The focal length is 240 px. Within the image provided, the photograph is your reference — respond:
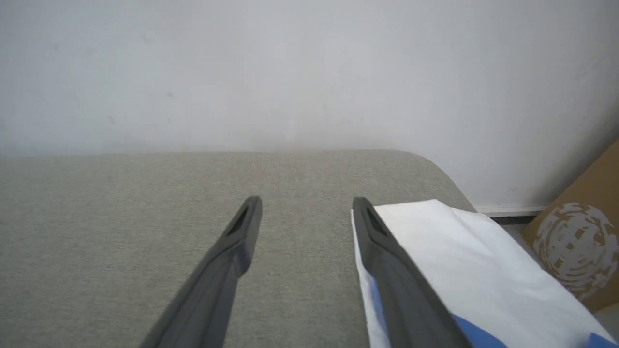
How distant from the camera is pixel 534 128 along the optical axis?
487mm

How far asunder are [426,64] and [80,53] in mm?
546

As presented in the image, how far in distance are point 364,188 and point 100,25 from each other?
1.432 ft

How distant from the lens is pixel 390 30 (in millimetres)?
355

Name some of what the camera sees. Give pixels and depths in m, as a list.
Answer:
- tabletop [120,218]: 0.242 m
- garment [464,261]: 0.200 m

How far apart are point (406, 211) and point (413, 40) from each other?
0.922ft

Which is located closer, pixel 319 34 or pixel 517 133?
pixel 319 34

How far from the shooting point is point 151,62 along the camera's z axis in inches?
14.46

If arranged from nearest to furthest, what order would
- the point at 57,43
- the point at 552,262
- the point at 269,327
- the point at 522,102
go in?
the point at 269,327 → the point at 57,43 → the point at 522,102 → the point at 552,262

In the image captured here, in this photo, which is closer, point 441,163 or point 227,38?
point 227,38

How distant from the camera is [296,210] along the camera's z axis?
26.6 centimetres

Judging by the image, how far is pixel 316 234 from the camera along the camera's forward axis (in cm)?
24.2

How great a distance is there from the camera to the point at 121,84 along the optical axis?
387 millimetres

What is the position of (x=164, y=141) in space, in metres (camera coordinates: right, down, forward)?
(-0.280, -0.058, 0.465)

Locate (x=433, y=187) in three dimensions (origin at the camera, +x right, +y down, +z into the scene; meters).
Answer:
(0.172, 0.021, 0.327)

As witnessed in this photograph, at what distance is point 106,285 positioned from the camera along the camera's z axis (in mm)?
187

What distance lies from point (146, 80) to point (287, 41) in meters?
0.239

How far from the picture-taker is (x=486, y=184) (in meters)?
0.596
